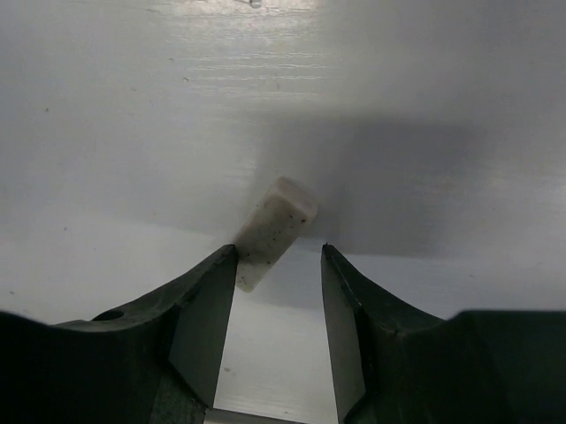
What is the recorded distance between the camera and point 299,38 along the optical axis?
0.113 meters

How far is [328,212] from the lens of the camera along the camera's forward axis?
144 mm

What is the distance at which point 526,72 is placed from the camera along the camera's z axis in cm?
10.7

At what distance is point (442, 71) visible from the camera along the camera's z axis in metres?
0.111

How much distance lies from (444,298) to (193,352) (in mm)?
118

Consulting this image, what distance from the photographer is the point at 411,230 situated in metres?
0.142

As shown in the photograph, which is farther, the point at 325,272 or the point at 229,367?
the point at 229,367

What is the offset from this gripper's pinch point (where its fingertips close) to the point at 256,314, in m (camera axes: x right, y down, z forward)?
(-0.012, 0.035, 0.032)

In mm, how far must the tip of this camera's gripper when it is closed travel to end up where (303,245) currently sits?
13

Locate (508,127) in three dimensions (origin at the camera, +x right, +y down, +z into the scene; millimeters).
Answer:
(74, -28, 116)

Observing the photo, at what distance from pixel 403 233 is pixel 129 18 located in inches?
5.11

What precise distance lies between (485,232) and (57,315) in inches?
9.46

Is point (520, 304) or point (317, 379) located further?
point (317, 379)

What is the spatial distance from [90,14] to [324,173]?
0.100 metres

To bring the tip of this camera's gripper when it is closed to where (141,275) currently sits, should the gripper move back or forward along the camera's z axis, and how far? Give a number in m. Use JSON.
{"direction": "forward", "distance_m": 0.032}

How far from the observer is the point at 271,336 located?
18.8 centimetres

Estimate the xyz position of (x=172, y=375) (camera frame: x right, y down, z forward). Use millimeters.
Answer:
(-24, 34, 70)

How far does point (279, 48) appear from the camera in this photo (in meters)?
0.116

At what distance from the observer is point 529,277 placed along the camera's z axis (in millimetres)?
144

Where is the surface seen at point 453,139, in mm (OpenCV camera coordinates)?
(57, -25, 121)

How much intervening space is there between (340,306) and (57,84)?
137 millimetres

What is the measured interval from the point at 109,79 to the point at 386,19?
102 mm

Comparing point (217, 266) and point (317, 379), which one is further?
point (317, 379)

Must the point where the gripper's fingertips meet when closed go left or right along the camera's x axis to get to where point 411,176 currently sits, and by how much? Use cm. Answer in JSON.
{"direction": "right", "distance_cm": 5.1}

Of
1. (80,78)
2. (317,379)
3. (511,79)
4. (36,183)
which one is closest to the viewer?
(511,79)

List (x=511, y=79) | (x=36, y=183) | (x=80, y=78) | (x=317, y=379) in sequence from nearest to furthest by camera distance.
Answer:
(x=511, y=79)
(x=80, y=78)
(x=36, y=183)
(x=317, y=379)

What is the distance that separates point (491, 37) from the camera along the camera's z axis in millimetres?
104
